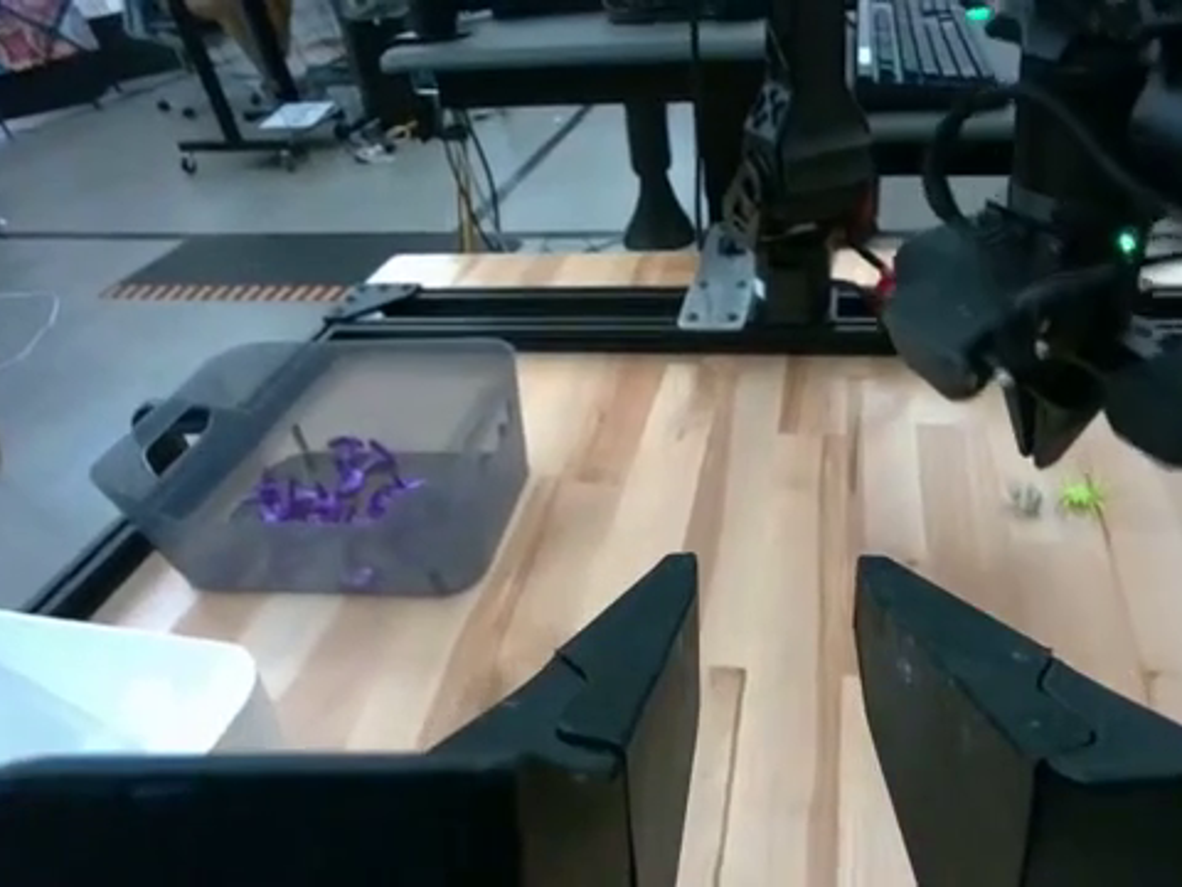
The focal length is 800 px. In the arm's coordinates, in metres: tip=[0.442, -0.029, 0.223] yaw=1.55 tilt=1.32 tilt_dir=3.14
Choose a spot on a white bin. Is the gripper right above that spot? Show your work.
White bin: at (35, 688)
Where the gripper would land: below the picture
Offset right in the picture ≈ -0.318 m
Offset up in the picture ≈ 0.146 m
Picture right, in the arm's axes = (cos(yaw), sin(yaw)) = (cos(1.55), sin(1.55)) = (0.021, 1.000)
Picture up, in the arm's axes = (-sin(yaw), cos(yaw)) = (-1.000, 0.021)
Move = offset right × picture right + offset up × picture up = -0.318 × (0.021, 1.000) + 0.146 × (-1.000, 0.021) = (-0.153, -0.315) m
Target = tip + move = (0.442, -0.029) + (-0.153, -0.315) = (0.289, -0.344) m
Distance to move = √((-0.153)² + (-0.315)²) = 0.350 m
Lined up (within 0.02 m)? 0.350 ≥ 0.02, so no
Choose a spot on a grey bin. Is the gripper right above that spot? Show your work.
Grey bin: at (422, 395)
Where the gripper would land: below the picture
Offset right in the picture ≈ -0.200 m
Offset up in the picture ≈ 0.353 m
Picture right, in the arm's axes = (cos(yaw), sin(yaw)) = (cos(1.55), sin(1.55)) = (0.021, 1.000)
Picture up, in the arm's axes = (-sin(yaw), cos(yaw)) = (-1.000, 0.021)
Move = offset right × picture right + offset up × picture up = -0.200 × (0.021, 1.000) + 0.353 × (-1.000, 0.021) = (-0.357, -0.193) m
Target = tip + move = (0.442, -0.029) + (-0.357, -0.193) = (0.085, -0.222) m
Distance to move = √((-0.357)² + (-0.193)²) = 0.406 m
Lined up (within 0.02 m)? 0.406 ≥ 0.02, so no
